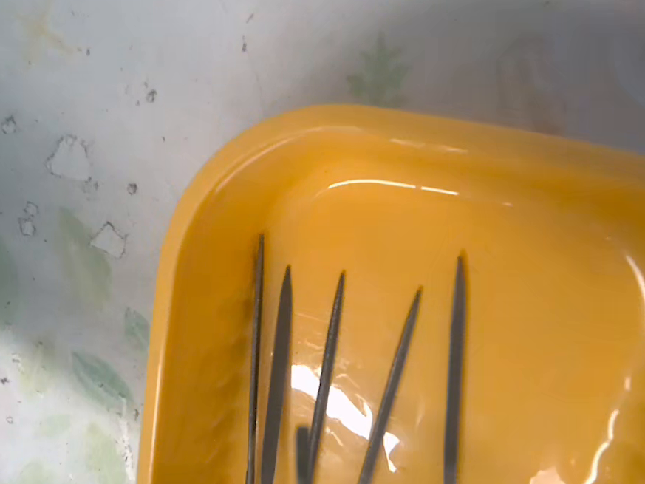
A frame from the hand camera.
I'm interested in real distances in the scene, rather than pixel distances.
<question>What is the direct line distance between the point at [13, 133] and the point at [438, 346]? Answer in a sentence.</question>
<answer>I get 20.0 centimeters.</answer>
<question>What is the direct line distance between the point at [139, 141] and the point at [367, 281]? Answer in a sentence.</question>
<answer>I get 10.8 centimeters.</answer>
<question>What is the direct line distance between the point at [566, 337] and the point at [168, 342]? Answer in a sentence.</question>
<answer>I get 13.7 centimeters.</answer>
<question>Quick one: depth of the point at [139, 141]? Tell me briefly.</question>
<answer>Depth: 20.5 centimeters.</answer>
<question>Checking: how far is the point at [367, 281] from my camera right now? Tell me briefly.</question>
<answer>Depth: 19.2 centimeters.</answer>
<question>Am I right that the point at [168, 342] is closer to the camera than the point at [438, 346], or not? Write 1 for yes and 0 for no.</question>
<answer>1</answer>
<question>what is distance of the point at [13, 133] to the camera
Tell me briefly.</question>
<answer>Maybe 21.6 centimeters.</answer>
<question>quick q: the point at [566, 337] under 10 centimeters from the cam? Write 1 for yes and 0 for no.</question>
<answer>0</answer>
